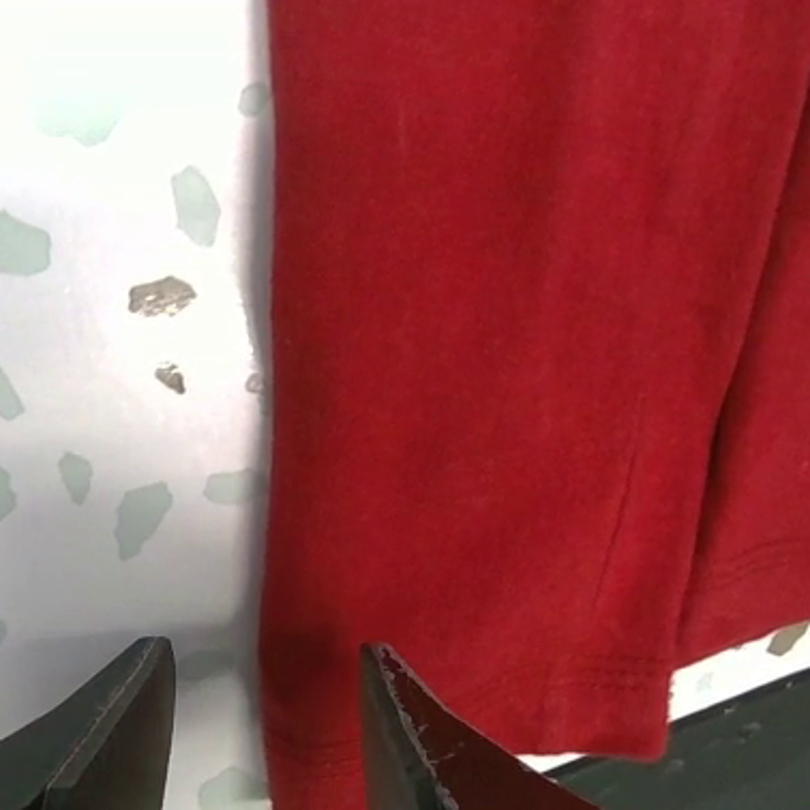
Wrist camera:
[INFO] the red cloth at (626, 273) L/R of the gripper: right
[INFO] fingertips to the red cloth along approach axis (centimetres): 6.0
